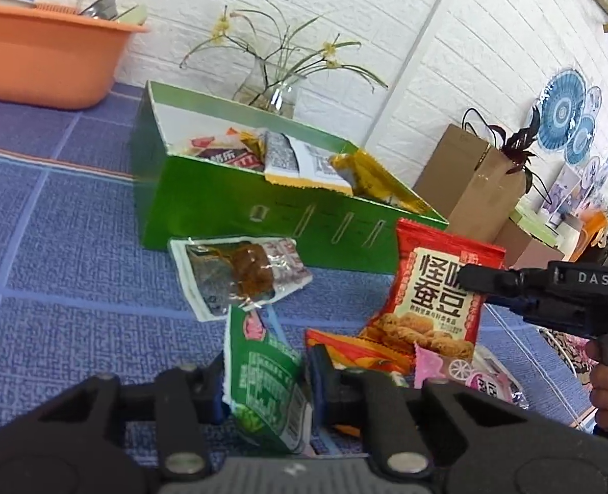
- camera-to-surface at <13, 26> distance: 0.263 m.
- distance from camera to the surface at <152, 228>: 0.229 m.
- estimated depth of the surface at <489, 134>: 0.958 m.
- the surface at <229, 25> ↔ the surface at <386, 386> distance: 0.646 m.
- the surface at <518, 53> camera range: 0.827 m.
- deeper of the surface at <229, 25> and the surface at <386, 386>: The surface at <229, 25>.
